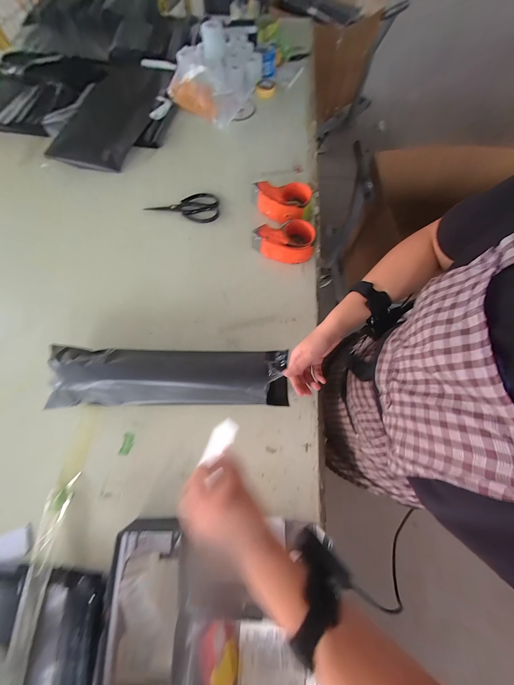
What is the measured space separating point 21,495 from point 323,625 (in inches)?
22.13

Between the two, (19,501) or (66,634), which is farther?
(19,501)

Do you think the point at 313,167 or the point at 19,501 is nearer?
the point at 19,501

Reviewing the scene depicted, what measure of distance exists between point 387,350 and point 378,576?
3.469 feet

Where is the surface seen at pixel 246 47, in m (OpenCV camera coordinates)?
(-0.039, -1.082, 0.825)

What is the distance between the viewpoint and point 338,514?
1.019m

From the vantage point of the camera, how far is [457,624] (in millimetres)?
598

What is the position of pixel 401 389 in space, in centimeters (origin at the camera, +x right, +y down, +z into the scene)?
(17.7, 5.8, 27.7)

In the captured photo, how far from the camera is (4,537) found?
406 mm

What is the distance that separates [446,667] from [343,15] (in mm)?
3152

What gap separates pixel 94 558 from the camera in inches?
15.36

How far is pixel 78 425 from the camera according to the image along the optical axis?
46.7 centimetres

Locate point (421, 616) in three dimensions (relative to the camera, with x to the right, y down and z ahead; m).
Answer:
(0.457, 0.761, 0.626)

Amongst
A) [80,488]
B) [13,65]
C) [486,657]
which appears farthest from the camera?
[13,65]

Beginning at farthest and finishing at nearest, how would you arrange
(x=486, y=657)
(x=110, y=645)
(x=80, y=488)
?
(x=486, y=657), (x=80, y=488), (x=110, y=645)

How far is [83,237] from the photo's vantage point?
0.691 metres

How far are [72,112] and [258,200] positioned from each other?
26.40 inches

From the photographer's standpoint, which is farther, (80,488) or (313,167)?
(313,167)

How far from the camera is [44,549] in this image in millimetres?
389

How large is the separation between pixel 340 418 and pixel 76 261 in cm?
85.9

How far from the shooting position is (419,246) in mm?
367

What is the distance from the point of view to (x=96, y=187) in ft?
2.320

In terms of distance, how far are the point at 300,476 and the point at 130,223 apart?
2.601ft
